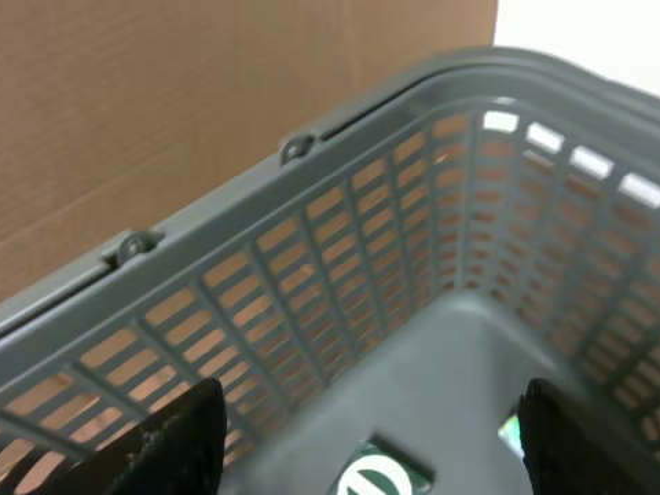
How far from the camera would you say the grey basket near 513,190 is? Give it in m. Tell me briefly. Its depth is about 0.338 meters.
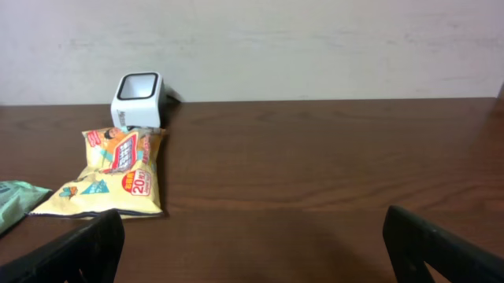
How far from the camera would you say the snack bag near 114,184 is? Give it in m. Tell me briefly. Its depth is about 0.299 meters.
